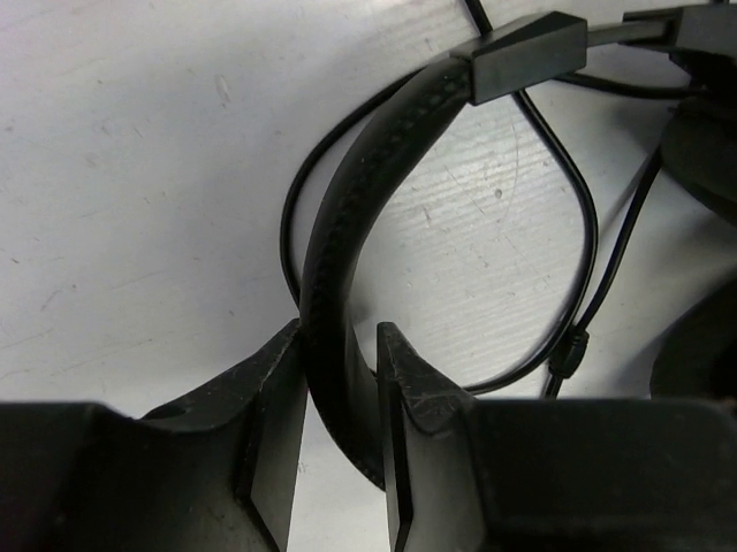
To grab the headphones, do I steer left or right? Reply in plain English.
Should be right.
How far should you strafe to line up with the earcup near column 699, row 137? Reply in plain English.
It's 100 mm to the right.
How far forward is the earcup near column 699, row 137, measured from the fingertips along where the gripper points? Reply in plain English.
About 29 mm, forward only.
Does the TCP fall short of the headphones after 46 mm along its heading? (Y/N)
N
